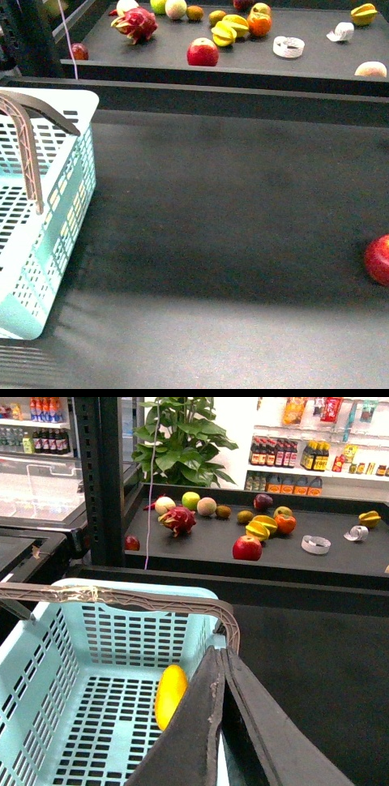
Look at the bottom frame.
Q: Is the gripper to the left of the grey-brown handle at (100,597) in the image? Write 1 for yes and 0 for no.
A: 0
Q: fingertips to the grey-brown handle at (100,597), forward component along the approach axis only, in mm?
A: About 206 millimeters
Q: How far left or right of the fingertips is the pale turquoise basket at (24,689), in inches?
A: 8.9 inches left
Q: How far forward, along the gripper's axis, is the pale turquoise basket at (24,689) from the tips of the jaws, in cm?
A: About 23.1 centimeters
